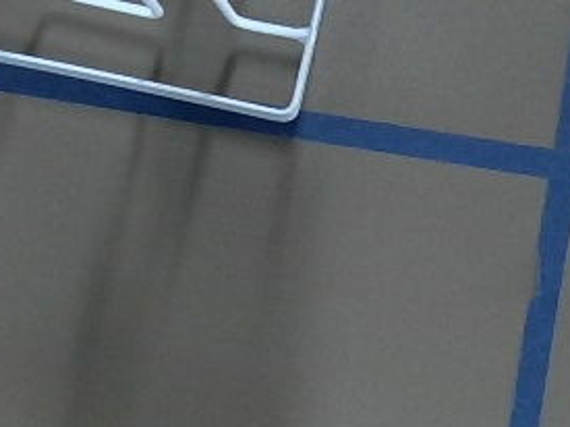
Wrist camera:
The spot at pixel (436,309) is at a depth of 13 inches.
Relative to the camera, the spot at pixel (469,197) sits at a depth of 13 inches.
The distance from the camera to the spot at pixel (21,365) is 13 inches.
